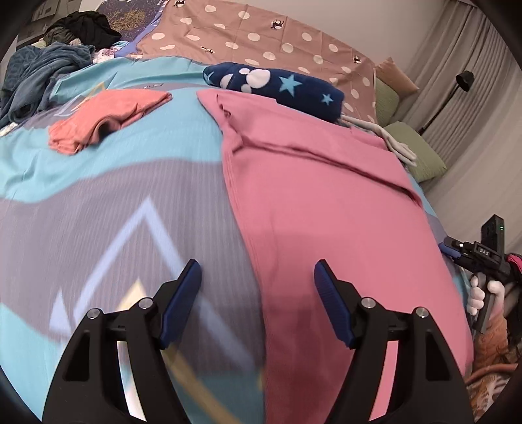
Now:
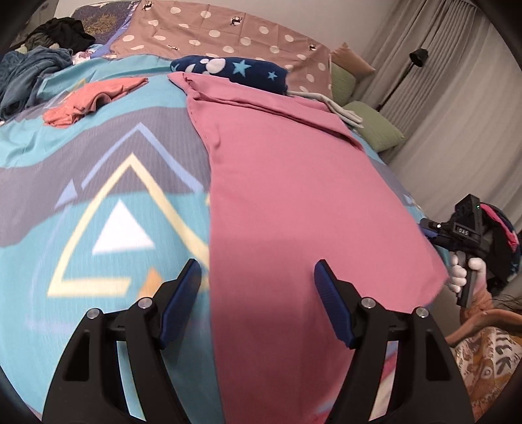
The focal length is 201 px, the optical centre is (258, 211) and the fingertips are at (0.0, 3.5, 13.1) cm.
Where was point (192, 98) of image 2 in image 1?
[231, 151]
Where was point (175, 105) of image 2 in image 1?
[204, 156]
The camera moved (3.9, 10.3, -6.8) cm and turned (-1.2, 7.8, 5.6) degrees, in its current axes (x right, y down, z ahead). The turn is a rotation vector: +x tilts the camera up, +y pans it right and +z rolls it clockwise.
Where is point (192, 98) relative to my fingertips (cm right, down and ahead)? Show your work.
Same point in image 1: (231, 151)
Lens distortion: too large to triangulate
Depth ≈ 24.4 cm
Right of the camera ≈ -9.5 cm
Down from the camera ≈ -16.2 cm
Offset = (right, down, depth) - fingertips = (-9.5, -16.2, 24.4) - (0.0, 3.5, 13.1) = (-9.5, -19.7, 11.3) cm
Would closing now pinch that exact spot? no
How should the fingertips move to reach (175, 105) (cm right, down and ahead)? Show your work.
Same point in image 1: (204, 156)
Lens distortion: too large to triangulate
Depth ≈ 24.0 cm
Right of the camera ≈ -12.0 cm
Down from the camera ≈ -15.2 cm
Offset = (right, down, depth) - fingertips = (-12.0, -15.2, 24.0) - (0.0, 3.5, 13.1) = (-12.0, -18.7, 10.9) cm
Would closing now pinch that exact spot? no
